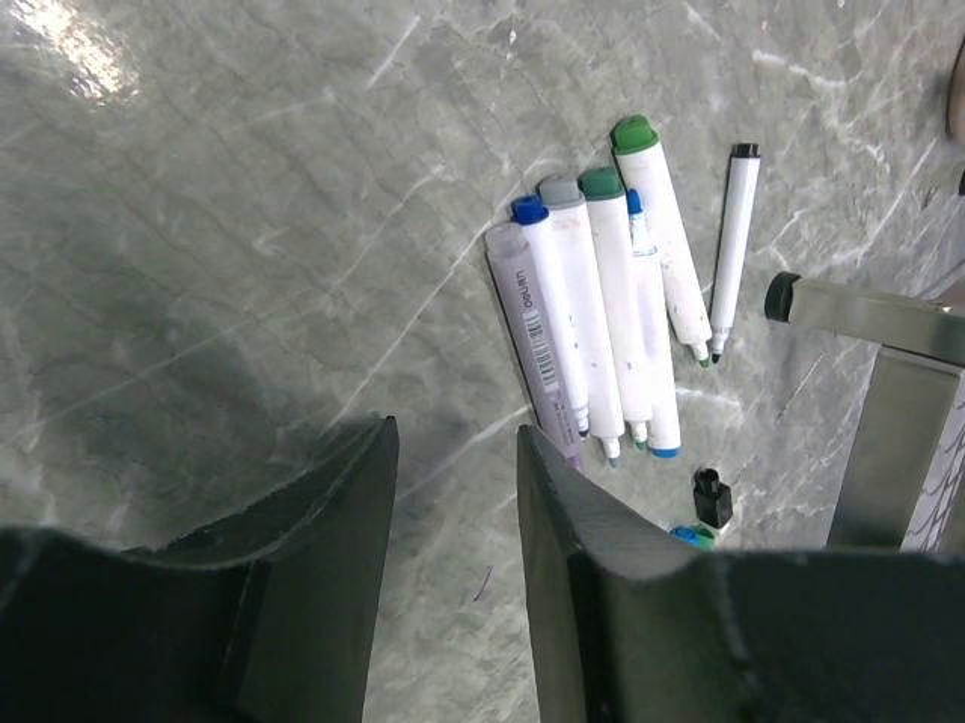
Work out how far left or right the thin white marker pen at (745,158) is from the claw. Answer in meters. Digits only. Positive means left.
-0.102

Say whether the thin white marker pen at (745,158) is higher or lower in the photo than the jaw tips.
higher

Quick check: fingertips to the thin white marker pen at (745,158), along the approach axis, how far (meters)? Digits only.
0.115

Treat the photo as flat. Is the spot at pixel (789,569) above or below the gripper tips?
below

